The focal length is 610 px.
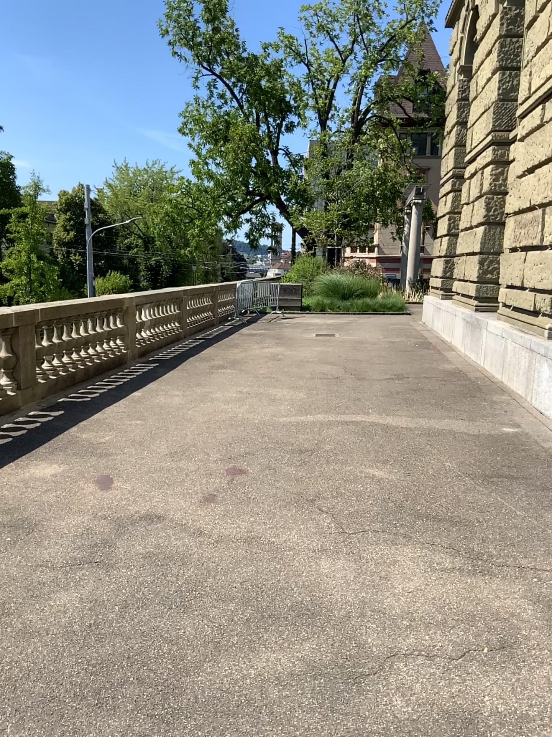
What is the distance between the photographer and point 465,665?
2365 mm

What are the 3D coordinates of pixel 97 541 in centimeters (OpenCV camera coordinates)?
(-102, 104, 351)

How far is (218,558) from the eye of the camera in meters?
3.23

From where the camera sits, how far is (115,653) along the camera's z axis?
2461 mm

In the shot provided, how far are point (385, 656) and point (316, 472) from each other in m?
2.20

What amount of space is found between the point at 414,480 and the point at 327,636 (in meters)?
1.97

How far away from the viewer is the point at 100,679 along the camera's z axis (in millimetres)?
2289

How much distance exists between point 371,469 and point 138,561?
6.62 ft

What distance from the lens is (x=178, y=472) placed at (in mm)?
4645

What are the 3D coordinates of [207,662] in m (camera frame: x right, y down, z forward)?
(-0.27, 1.18, 2.39)

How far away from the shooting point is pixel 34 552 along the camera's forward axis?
335 centimetres

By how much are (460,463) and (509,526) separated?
1141mm

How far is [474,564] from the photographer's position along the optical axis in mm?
3129

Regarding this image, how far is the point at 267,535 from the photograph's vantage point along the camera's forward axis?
138 inches

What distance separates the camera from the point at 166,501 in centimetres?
396

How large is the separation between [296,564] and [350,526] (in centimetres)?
57

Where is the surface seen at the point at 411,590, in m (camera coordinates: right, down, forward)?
(0.64, 1.08, 2.89)
